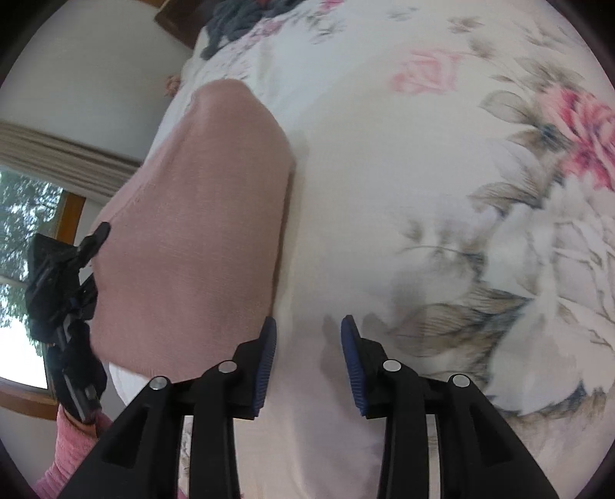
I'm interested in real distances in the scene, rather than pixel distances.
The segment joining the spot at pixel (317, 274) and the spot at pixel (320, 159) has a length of 102 mm.
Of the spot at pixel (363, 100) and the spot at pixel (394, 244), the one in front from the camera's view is the spot at pixel (394, 244).
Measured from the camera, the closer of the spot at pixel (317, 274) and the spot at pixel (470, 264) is the spot at pixel (470, 264).
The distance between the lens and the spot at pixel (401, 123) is 152 mm.
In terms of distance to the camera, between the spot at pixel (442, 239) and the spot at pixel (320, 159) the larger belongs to the spot at pixel (320, 159).
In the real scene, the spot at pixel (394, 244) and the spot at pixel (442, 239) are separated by 30 mm, point to point.
